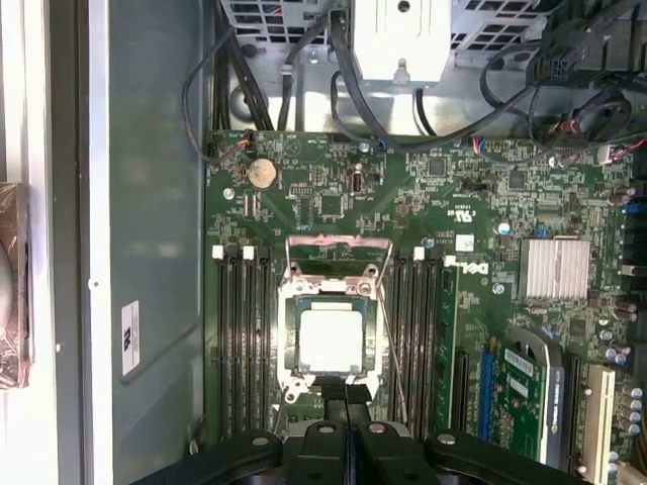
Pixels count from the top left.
The surface at [4, 190] sits 12 in from the camera.
Depth comparison of the surface at [72, 249] and the surface at [435, 116]: the farther is the surface at [435, 116].
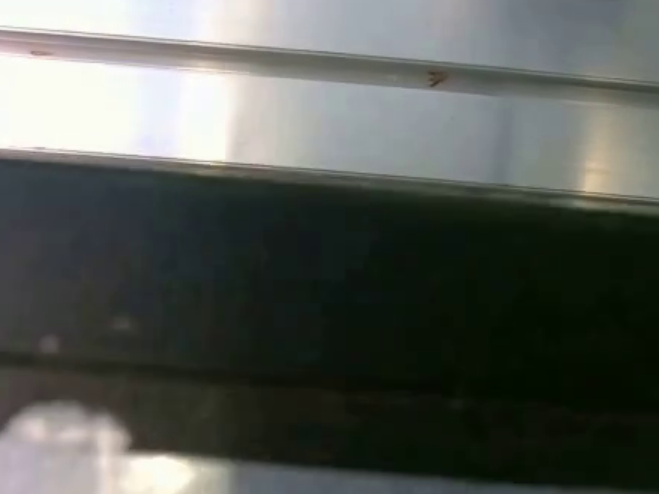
The surface at [658, 182] sits 8 in from the camera.
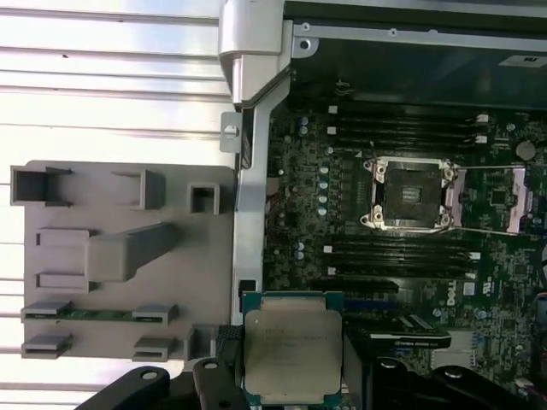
The surface at [348, 128] sits 14 in from the camera.
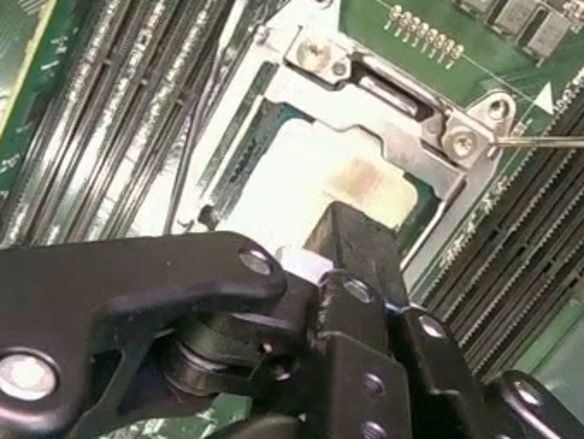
The surface at [49, 188] sits 8 in from the camera.
